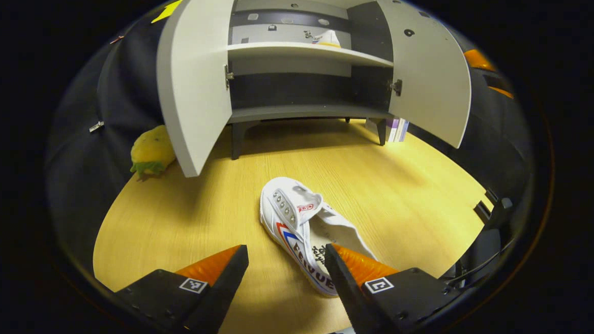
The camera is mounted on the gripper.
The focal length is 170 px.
Along the camera's viewing axis, the spot at column 343, row 146 is four hundred seventy-three millimetres out.
Looking through the camera, the white shoe @ column 307, row 231 is about one hundred eighty-four millimetres away.
The z-distance from the camera to the spot at column 289, row 124 is six hundred fifteen millimetres.
The picture puts the table @ column 398, row 191 at a depth of three hundred ten millimetres.
As the crow flies, the yellow plush toy @ column 151, row 152 to the table @ column 398, row 191 is six hundred eight millimetres.
